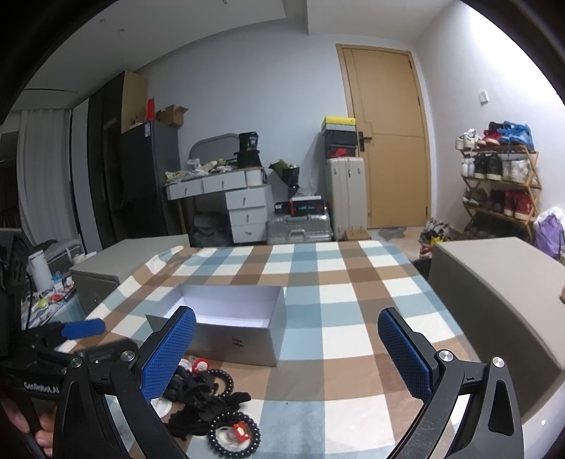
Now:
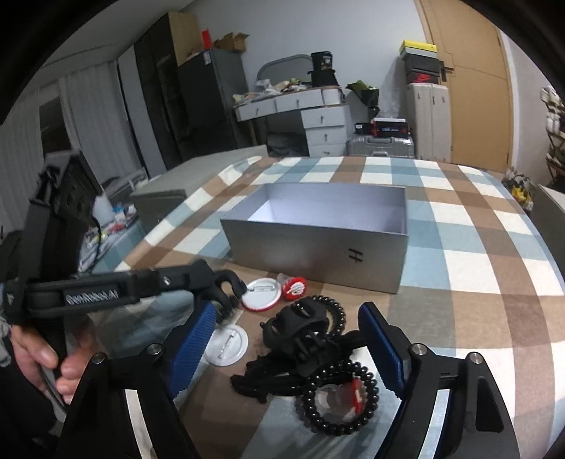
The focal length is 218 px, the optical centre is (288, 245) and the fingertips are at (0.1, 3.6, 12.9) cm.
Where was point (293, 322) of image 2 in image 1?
[191, 385]
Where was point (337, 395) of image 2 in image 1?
[231, 433]
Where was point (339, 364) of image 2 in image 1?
[227, 413]
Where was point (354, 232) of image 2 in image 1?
[233, 328]
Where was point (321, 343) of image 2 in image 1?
[209, 399]
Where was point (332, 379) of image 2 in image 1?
[226, 422]
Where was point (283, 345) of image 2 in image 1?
[186, 400]
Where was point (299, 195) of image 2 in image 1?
[205, 294]
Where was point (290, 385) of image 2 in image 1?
[201, 427]
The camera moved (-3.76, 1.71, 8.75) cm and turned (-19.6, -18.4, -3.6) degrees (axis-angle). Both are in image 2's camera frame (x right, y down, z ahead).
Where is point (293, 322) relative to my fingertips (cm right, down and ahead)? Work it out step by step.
Same point in image 1: (191, 385)
Lens distortion: too large to triangulate
Depth ≈ 13.2 cm
Right of the camera ≈ 0.3 cm
Down from the camera ≈ 4.9 cm
Offset = (right, down, depth) - fingertips = (0.3, 4.9, 13.2) - (0.1, 3.6, 12.9) = (0.2, 1.3, 0.3) cm
Is that point where the fingertips would close? maybe
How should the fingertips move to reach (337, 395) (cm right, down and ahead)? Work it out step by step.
Same point in image 1: (231, 433)
Lens distortion: too large to triangulate
Depth ≈ 11.0 cm
Right of the camera ≈ 3.1 cm
Down from the camera ≈ 9.4 cm
Offset = (right, down, depth) - fingertips = (3.1, 9.4, 11.0) - (0.1, 3.6, 12.9) = (3.0, 5.8, -1.9) cm
Is that point where the fingertips would close? no
